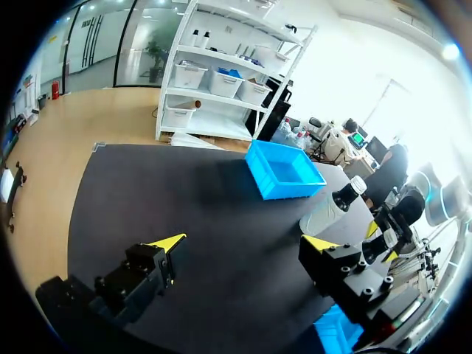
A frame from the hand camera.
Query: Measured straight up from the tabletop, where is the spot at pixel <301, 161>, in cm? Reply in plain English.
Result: Measured up from the tabletop, the spot at pixel <301, 161> is at 4.4 cm.
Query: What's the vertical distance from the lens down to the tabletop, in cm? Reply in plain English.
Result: The lens's height over the tabletop is 27.9 cm.
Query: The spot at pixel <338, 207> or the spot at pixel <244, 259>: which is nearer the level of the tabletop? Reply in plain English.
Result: Of the spot at pixel <338, 207> and the spot at pixel <244, 259>, the spot at pixel <244, 259> is lower.
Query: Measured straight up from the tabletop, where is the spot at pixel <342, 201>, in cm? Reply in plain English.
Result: Measured up from the tabletop, the spot at pixel <342, 201> is at 13.5 cm.
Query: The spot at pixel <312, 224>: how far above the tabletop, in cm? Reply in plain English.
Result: The spot at pixel <312, 224> is 4.0 cm above the tabletop.
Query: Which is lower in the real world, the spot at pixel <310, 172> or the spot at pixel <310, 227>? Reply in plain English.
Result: Of the spot at pixel <310, 172> and the spot at pixel <310, 227>, the spot at pixel <310, 227> is lower.
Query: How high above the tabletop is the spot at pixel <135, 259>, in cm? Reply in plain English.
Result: Relative to the tabletop, the height of the spot at pixel <135, 259> is 19.1 cm.
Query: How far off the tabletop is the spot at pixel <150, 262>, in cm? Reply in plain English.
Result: Measured up from the tabletop, the spot at pixel <150, 262> is at 19.5 cm.
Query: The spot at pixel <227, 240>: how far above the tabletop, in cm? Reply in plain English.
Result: Measured up from the tabletop, the spot at pixel <227, 240> is at 0.0 cm.
